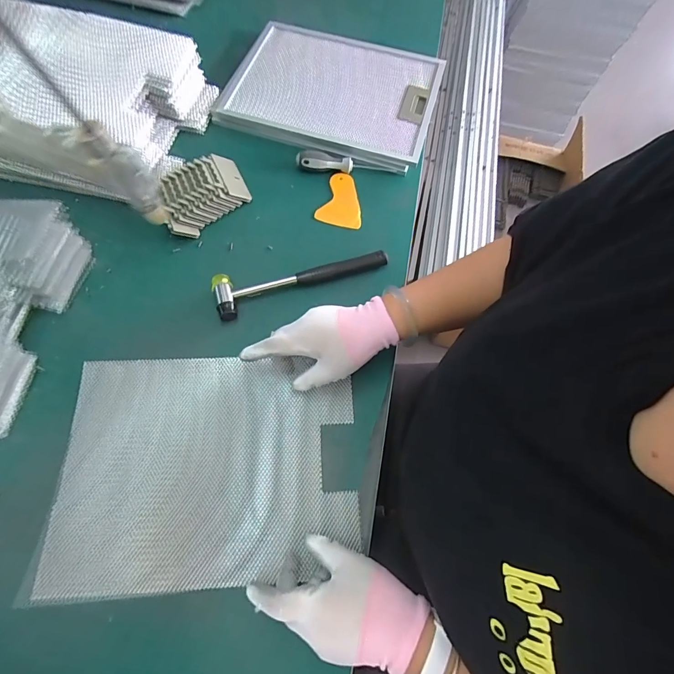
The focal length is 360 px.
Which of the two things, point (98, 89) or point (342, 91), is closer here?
point (98, 89)

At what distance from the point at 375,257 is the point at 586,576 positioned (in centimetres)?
40.8

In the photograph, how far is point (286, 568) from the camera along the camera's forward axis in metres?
0.373

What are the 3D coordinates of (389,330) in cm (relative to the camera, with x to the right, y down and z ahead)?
(5.9, -0.7, 40.8)

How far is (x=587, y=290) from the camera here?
0.243m

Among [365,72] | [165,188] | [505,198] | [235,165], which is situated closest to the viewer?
[165,188]

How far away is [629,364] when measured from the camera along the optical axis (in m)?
0.209

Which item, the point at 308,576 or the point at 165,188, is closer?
the point at 308,576

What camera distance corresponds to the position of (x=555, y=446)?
0.752ft

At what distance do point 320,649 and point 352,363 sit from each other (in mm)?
260

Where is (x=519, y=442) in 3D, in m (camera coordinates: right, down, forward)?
(0.125, 0.072, 0.249)

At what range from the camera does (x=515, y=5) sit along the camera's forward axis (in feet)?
3.485

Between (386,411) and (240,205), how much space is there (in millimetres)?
373

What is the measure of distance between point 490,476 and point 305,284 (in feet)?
1.122

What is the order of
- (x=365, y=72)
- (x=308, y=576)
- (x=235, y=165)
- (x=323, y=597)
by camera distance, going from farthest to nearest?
(x=365, y=72) > (x=235, y=165) > (x=308, y=576) > (x=323, y=597)

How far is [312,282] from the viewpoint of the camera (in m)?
0.508

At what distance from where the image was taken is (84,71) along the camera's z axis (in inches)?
20.46

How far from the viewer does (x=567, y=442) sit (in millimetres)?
225

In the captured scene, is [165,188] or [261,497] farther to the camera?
[165,188]

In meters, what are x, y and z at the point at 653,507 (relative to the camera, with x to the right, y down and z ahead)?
(0.158, 0.085, 0.182)

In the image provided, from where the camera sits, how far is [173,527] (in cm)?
39.0

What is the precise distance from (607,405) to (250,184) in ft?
1.767

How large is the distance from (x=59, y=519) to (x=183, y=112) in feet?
1.901
